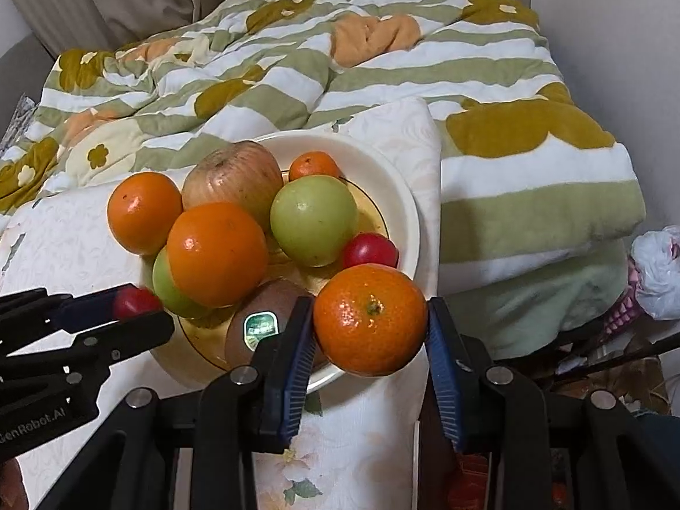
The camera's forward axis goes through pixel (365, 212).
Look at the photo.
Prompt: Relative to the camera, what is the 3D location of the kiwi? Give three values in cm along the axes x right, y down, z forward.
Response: (-4.8, 4.2, 17.1)

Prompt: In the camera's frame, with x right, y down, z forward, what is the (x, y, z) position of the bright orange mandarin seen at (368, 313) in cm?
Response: (0.0, 2.7, 10.1)

